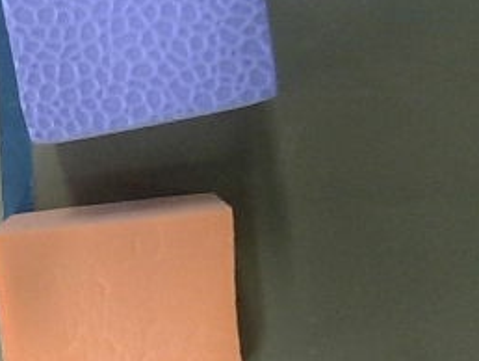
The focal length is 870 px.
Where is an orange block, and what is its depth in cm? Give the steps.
Pixel: (112, 293)
Opposite edges: (3, 341), (234, 319)
Span in pixels = √((234 - 3)² + (341 - 319)²) = 232 px
Actual span ≈ 5.7 cm
Depth = focal length · actual span / span in pixels = 870 · 5.7 / 232 = 21.4 cm
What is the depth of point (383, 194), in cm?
26.4
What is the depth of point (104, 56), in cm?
19.9
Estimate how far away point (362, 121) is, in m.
0.261
